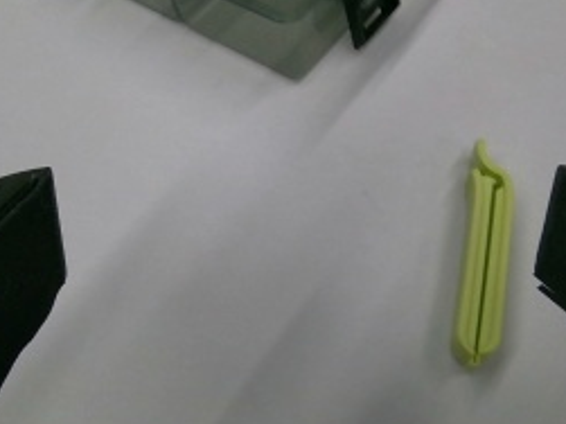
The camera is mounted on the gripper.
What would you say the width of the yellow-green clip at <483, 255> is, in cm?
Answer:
1.1 cm
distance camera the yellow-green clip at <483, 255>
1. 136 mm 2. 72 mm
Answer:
1. 136 mm
